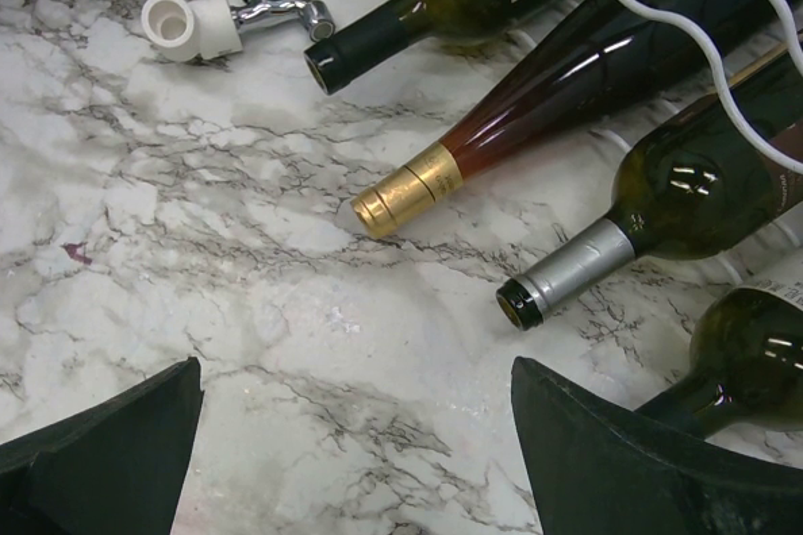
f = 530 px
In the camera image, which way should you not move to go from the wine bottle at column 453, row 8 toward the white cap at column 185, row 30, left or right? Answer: right
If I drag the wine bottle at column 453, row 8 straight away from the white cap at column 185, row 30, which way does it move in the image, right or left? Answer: right
